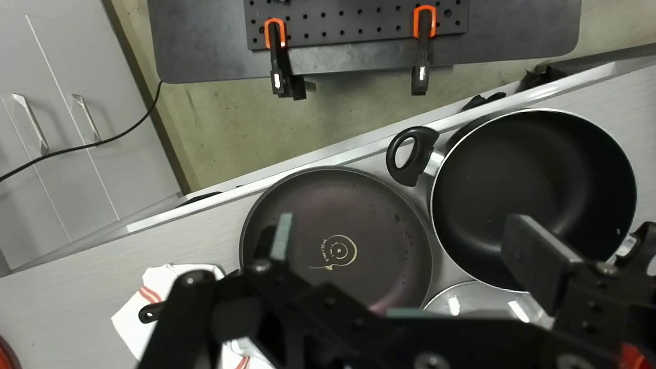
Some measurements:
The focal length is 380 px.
**Depth difference? the spot at pixel x=18, y=42 vs. the spot at pixel x=386, y=24. Give it in millimetres.**
549 mm

**What depth does the camera see the pan near x=369, y=205 at? Give it in millimetres.**
623 mm

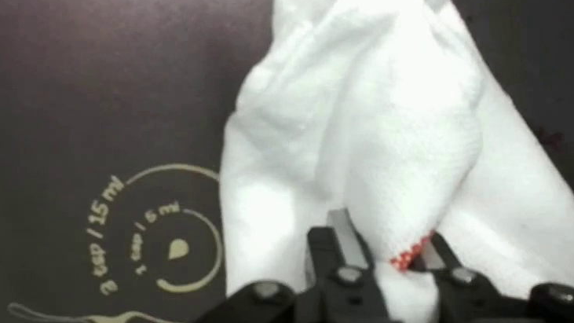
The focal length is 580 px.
**What depth does the camera see the spot at pixel x=137, y=56 at? Give it in millimetres.**
180 mm

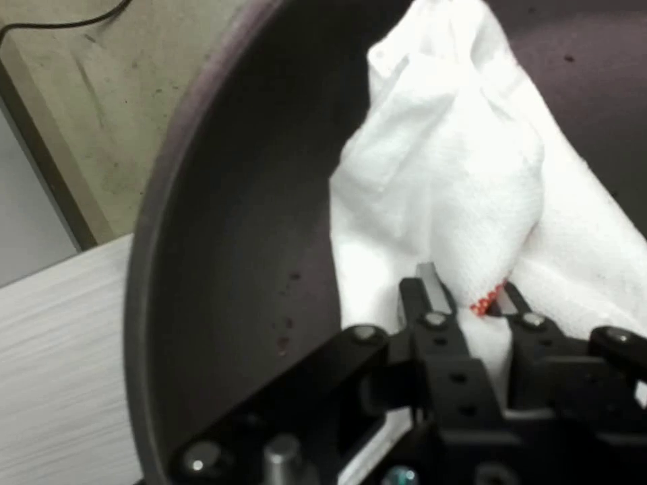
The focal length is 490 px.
**What depth does the camera see the towel near x=449, y=161 at? Give it in millimetres.**
140 mm

